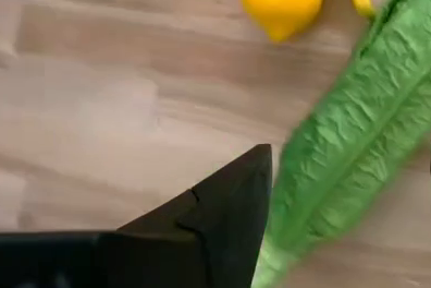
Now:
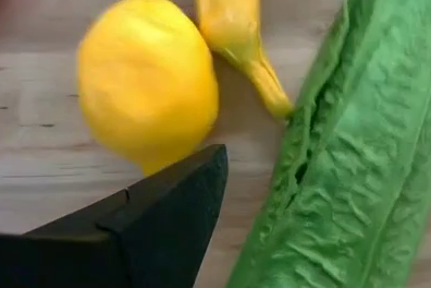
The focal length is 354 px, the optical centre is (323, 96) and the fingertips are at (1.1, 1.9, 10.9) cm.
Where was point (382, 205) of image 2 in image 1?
[411, 79]
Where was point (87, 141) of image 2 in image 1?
[239, 13]
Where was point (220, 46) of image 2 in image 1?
out of view
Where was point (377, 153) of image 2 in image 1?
[418, 44]
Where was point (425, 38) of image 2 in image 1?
out of view
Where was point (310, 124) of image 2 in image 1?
[381, 22]
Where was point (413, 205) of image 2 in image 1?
out of view
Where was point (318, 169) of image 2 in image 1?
[375, 49]
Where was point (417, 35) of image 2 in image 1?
out of view
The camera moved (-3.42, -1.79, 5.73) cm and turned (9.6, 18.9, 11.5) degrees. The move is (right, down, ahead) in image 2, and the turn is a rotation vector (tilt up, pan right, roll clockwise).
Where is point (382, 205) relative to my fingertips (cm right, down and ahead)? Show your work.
Match in image 1: (411, 79)
Lens distortion: small
With the camera's turn undone = (411, 79) rotated by (-9.6, -18.9, -11.5) degrees = (294, 133)
Parallax in x = 294 - 382 = -88 px
Pixels from centre = 294 - 323 = -29 px
Depth = (focal length × move right - pixels from centre × move ahead) / parallax = (354 × (-3.42) - (-29) × 5.73) / (-88) = (-1210.68 - (-166.17)) / (-88) = -1044.51 / (-88) = 11.9 cm
Right of the camera = (x - centre x) × depth / focal length = (382 - 323) × 11.9 / 354 = 2.0 cm
Down from the camera = (y - centre y) × depth / focal length = (205 - 96) × 11.9 / 354 = 3.7 cm
Offset = (right, down, depth) - fingertips = (2.0, 3.7, 11.9) - (1.1, 1.9, 10.9) = (0.9, 1.8, 1.0) cm
Would the fingertips close on that exact spot? no
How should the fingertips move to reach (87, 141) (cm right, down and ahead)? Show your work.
Match in image 1: (239, 13)
Lens distortion: small
With the camera's turn undone = (239, 13) rotated by (-9.6, -18.9, -11.5) degrees = (92, 99)
Parallax in y = 99 - 141 = -42 px
Pixels from centre = 99 - 96 = 3 px
Depth = (focal length × move down - pixels from centre × move ahead) / parallax = (354 × (-1.79) - 3 × 5.73) / (-42) = (-633.66 - 17.19) / (-42) = -650.85 / (-42) = 15.5 cm
Right of the camera ≈ -10.5 cm
Down from the camera ≈ 2.0 cm
Offset = (right, down, depth) - fingertips = (-10.5, 2.0, 15.5) - (1.1, 1.9, 10.9) = (-11.6, 0.1, 4.6) cm
Would the fingertips close on that exact spot? no
